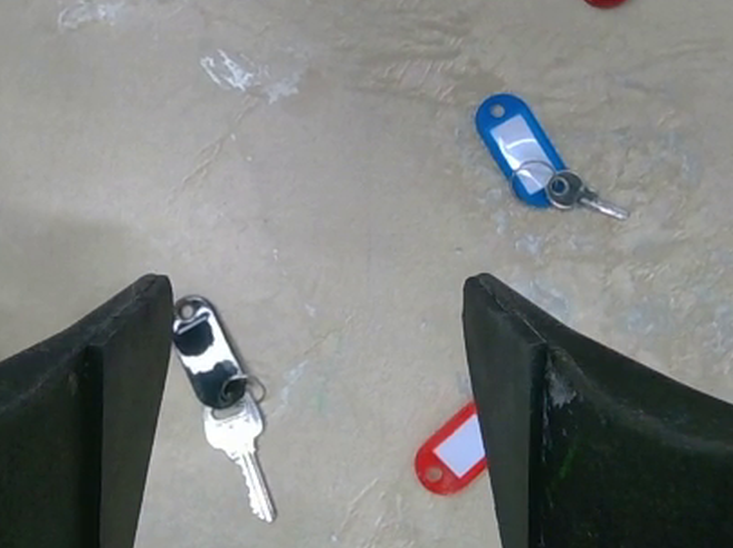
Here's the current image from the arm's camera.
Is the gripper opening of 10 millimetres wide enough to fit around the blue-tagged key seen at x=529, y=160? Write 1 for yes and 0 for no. 0
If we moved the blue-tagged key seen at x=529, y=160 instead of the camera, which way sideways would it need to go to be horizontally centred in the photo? left
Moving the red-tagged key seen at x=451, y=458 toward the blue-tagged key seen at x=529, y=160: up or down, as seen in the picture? up
